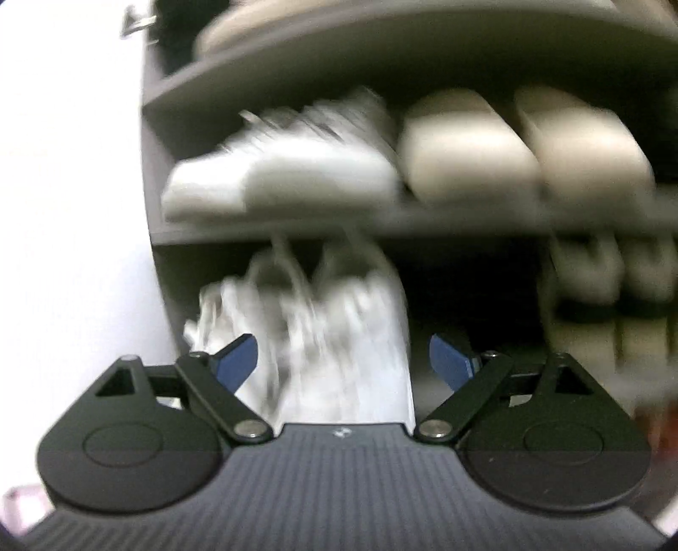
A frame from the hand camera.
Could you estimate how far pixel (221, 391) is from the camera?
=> Approx. 2.8in.
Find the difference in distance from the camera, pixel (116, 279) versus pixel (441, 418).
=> Approx. 9.8in.
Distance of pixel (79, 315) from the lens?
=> Approx. 10.1in.
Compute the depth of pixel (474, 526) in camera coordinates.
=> Approx. 1.3in.
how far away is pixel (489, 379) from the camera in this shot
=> Approx. 2.9in.
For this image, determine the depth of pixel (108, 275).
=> Approx. 11.8in.
